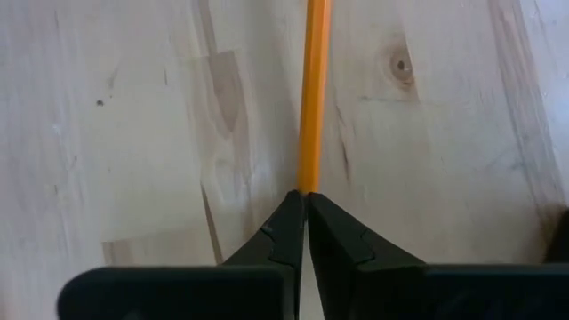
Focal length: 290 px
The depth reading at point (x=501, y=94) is 4 inches.
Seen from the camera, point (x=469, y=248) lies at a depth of 4 inches.
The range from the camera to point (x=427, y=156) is 4 inches.
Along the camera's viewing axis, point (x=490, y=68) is 4 inches out.
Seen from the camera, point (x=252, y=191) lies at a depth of 4 inches.
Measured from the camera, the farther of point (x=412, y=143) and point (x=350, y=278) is point (x=412, y=143).
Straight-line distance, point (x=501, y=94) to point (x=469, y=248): 2 inches.
